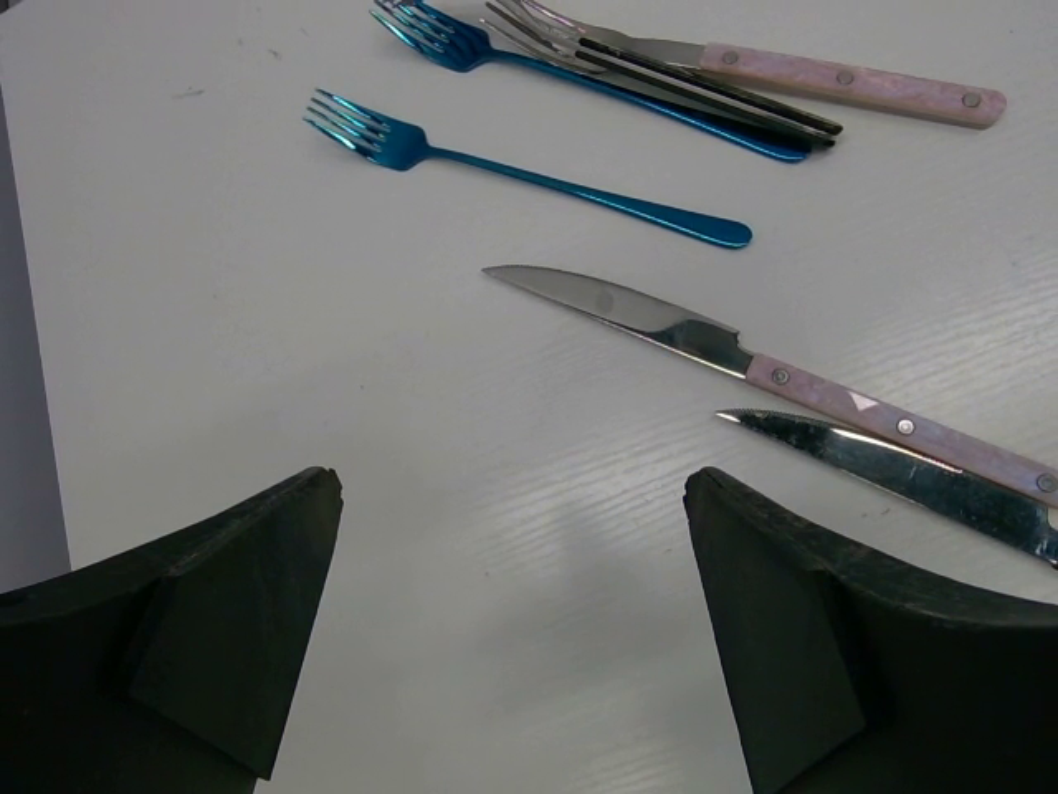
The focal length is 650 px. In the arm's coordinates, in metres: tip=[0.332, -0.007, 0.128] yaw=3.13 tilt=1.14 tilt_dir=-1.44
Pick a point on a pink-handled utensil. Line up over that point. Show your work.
Pink-handled utensil: at (777, 70)
Where the gripper would land: (602, 510)
Gap right in the image ≈ 0.081 m
Gap up in the image ≈ 0.177 m
Image right, in the arm's axes = (cos(yaw), sin(yaw)) = (cos(3.13), sin(3.13)) = (-1.000, 0.012)
Image up, in the arm's axes = (-sin(yaw), cos(yaw)) = (-0.012, -1.000)
Move = gap right * image right + gap up * image up = 0.081 * (-1.000, 0.012) + 0.177 * (-0.012, -1.000) = (-0.083, -0.176) m
Goal = tip + move = (0.332, -0.007) + (-0.083, -0.176) = (0.249, -0.183) m
Distance to move = sqrt((-0.083)^2 + (-0.176)^2) = 0.195 m
Already lined up (within 0.02 m)? 0.195 >= 0.02, so no
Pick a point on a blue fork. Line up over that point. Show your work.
Blue fork: at (529, 174)
Where the gripper would land: (602, 510)
Gap right in the image ≈ -0.027 m
Gap up in the image ≈ 0.149 m
Image right, in the arm's axes = (cos(yaw), sin(yaw)) = (cos(3.13), sin(3.13)) = (-1.000, 0.012)
Image up, in the arm's axes = (-sin(yaw), cos(yaw)) = (-0.012, -1.000)
Move = gap right * image right + gap up * image up = -0.027 * (-1.000, 0.012) + 0.149 * (-0.012, -1.000) = (0.025, -0.149) m
Goal = tip + move = (0.332, -0.007) + (0.025, -0.149) = (0.357, -0.156) m
Distance to move = sqrt(0.025^2 + (-0.149)^2) = 0.151 m
Already lined up (within 0.02 m)? 0.151 >= 0.02, so no
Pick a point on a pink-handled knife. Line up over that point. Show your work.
Pink-handled knife: at (744, 354)
Where the gripper would land: (602, 510)
Gap right in the image ≈ 0.058 m
Gap up in the image ≈ 0.059 m
Image right, in the arm's axes = (cos(yaw), sin(yaw)) = (cos(3.13), sin(3.13)) = (-1.000, 0.012)
Image up, in the arm's axes = (-sin(yaw), cos(yaw)) = (-0.012, -1.000)
Move = gap right * image right + gap up * image up = 0.058 * (-1.000, 0.012) + 0.059 * (-0.012, -1.000) = (-0.059, -0.058) m
Goal = tip + move = (0.332, -0.007) + (-0.059, -0.058) = (0.273, -0.065) m
Distance to move = sqrt((-0.059)^2 + (-0.058)^2) = 0.083 m
Already lined up (within 0.02 m)? 0.083 >= 0.02, so no
